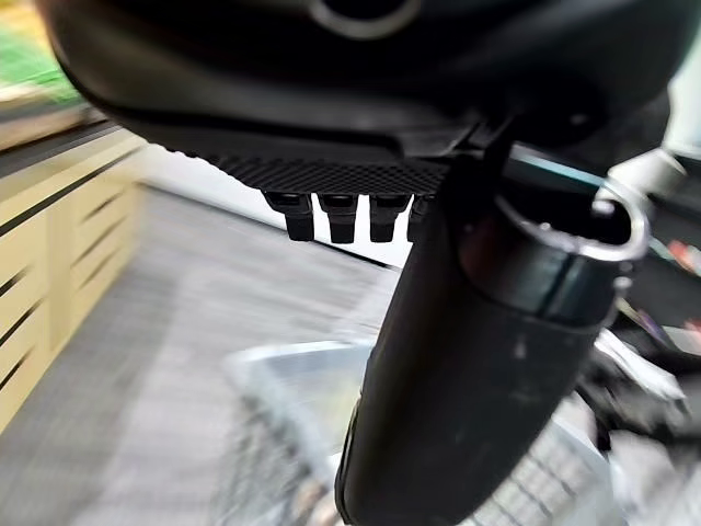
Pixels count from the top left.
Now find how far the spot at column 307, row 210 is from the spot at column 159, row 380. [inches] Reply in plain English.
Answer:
A straight line from the spot at column 159, row 380 to the spot at column 307, row 210 would be 34.2 inches long.
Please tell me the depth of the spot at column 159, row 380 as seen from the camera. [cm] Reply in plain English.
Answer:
Along the camera's viewing axis, the spot at column 159, row 380 is 80.1 centimeters out.
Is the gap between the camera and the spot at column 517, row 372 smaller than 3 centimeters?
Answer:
no
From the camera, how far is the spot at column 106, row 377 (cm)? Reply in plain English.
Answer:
The spot at column 106, row 377 appears at a camera distance of 74.8 centimeters.
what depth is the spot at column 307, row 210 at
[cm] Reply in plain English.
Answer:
From the viewpoint of this photo, the spot at column 307, row 210 is 13.8 centimeters away.
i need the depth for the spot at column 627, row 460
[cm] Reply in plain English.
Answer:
The range from the camera to the spot at column 627, row 460 is 26.1 centimeters.
